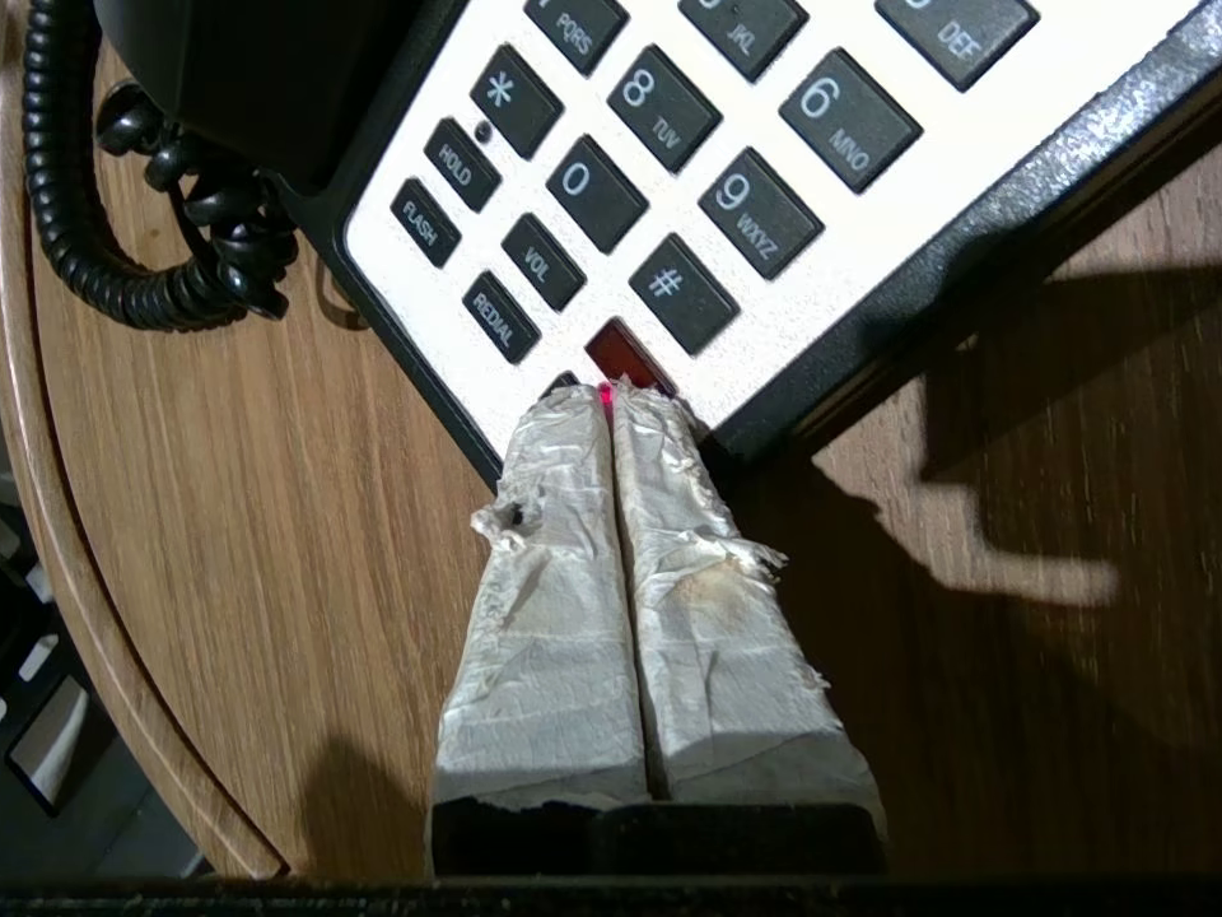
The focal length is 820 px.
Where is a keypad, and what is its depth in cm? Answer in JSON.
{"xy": [668, 116], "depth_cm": 11.7}
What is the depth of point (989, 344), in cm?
13.2
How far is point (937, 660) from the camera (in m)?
0.144
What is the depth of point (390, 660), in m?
0.210
